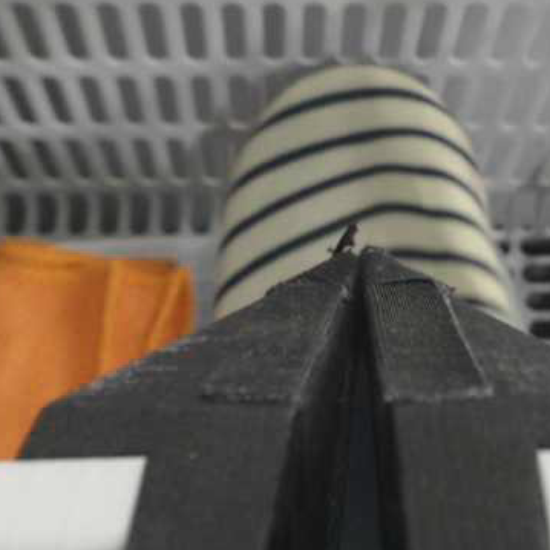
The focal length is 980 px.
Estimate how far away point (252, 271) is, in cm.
33.2
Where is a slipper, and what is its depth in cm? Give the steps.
Position in the image: (354, 167)
Edge pixels: (228, 188), (487, 197)
Apparent size = √((487 - 228)² + (197 - 188)²) = 259 px
Real size ≈ 9.8 cm
Depth = focal length × real size / apparent size = 980 × 9.8 / 259 = 37.1 cm
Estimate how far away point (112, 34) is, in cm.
38.9
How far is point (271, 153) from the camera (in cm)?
35.9
